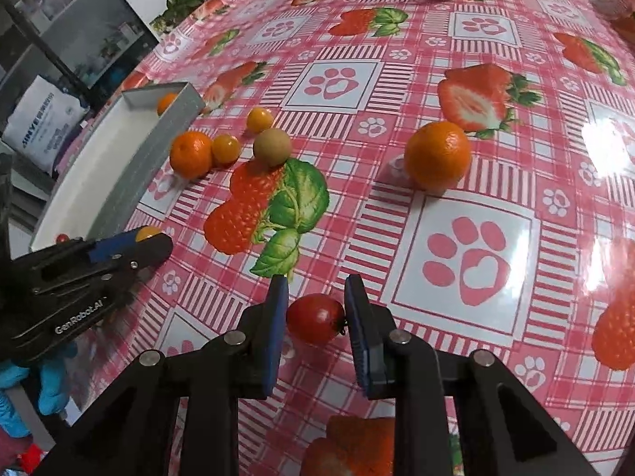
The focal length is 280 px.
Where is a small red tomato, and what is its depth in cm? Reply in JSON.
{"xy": [316, 316], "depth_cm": 11.1}
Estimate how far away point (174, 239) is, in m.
0.202
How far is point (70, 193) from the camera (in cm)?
31.5
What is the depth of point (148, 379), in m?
0.055
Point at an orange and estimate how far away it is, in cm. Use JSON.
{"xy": [439, 150], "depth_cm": 12.4}
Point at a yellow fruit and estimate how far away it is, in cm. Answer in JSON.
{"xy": [273, 144], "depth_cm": 18.1}
